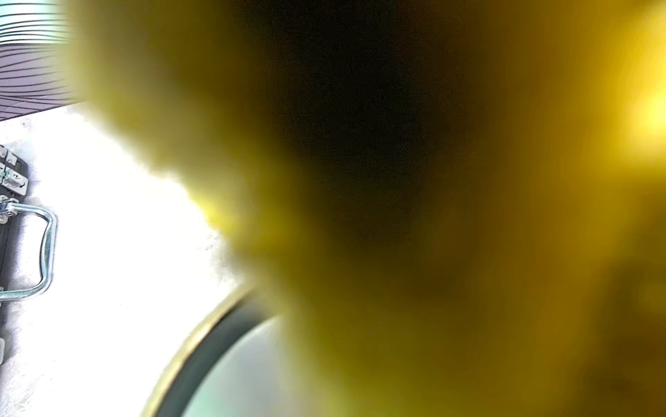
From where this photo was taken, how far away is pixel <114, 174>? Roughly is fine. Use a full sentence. The camera is separated from pixel <114, 174> by 33 centimeters.
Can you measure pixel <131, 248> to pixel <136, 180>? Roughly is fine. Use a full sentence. In the real scene, pixel <131, 248> and pixel <136, 180> are separated by 10 centimeters, point to point.
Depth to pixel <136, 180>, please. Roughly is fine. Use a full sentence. Pixel <136, 180> sits 33 centimeters from the camera.
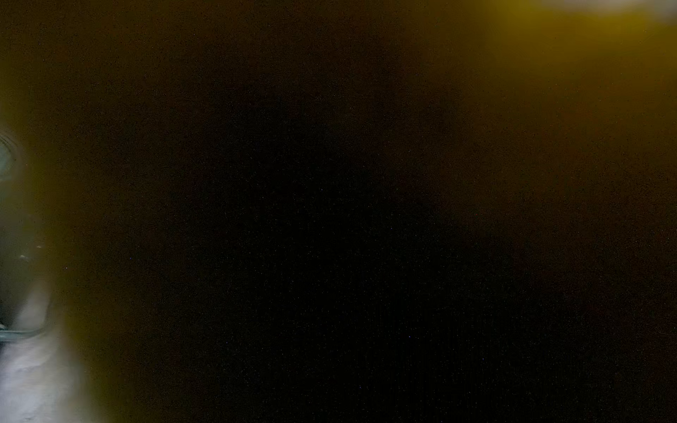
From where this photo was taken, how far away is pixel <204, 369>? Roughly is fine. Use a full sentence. The camera is separated from pixel <204, 369> by 3 centimeters.
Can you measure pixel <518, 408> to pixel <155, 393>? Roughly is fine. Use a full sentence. In the real scene, pixel <518, 408> and pixel <155, 393> are separated by 4 centimeters, point to point.
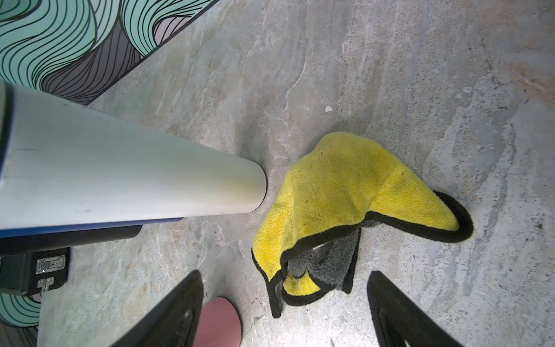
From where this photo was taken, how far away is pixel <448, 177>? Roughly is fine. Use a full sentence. The camera is separated from pixel <448, 177> by 17 centimeters.
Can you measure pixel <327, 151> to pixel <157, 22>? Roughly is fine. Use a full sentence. In the real scene, pixel <327, 151> and pixel <157, 22> are separated by 47 centimeters, point to point.
